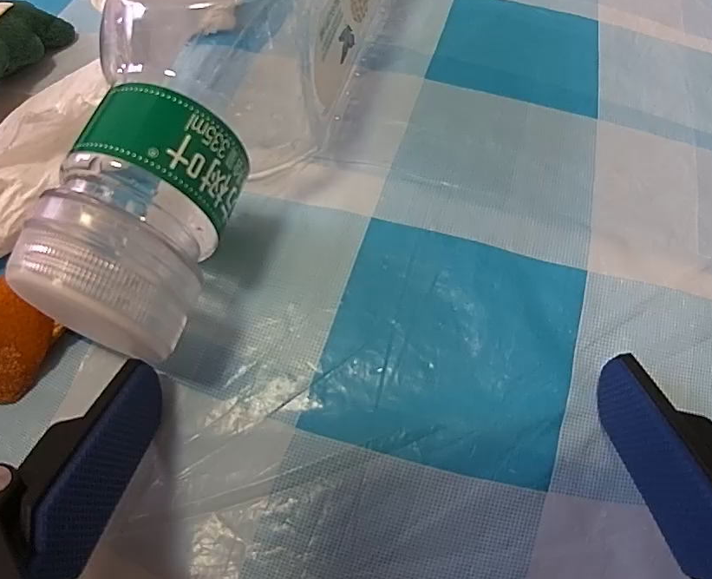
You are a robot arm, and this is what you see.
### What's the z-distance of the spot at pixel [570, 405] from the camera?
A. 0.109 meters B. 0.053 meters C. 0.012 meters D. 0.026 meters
A

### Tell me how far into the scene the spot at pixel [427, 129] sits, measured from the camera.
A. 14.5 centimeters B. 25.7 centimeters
A

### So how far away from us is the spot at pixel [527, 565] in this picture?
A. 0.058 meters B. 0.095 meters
B

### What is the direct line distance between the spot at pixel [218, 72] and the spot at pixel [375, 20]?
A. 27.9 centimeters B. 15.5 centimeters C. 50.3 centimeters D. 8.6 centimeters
D

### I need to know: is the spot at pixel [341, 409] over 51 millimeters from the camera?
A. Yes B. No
A

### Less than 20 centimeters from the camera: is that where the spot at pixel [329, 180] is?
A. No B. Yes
B

